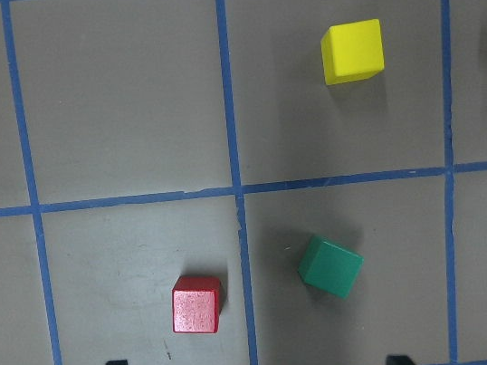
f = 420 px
Which border of the image, right or left, is nearer to the yellow cube located at (352, 53)?
Answer:
right
Reading the picture upward from its lower edge, which comes last, the yellow cube located at (352, 53) or the small matte red block located at (195, 293)?
Answer:
the yellow cube
To bring the small matte red block located at (195, 293) into the middle of the view after focusing on the yellow cube located at (352, 53), should I tell the operator to pan right or left?
Answer:
left
